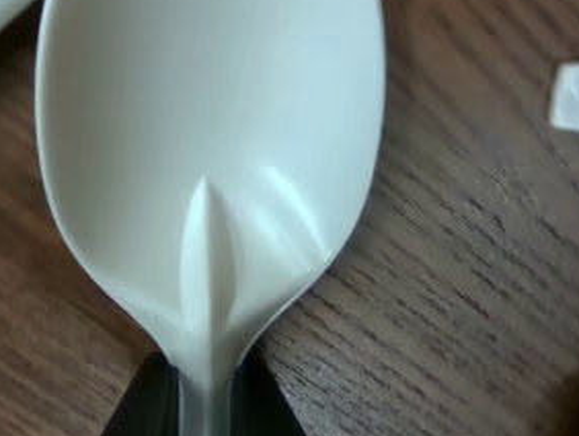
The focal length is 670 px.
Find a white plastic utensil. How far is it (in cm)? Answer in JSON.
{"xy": [212, 58], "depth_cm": 7.9}
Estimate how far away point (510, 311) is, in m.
0.09
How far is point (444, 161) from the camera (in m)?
0.08
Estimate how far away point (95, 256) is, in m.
0.09
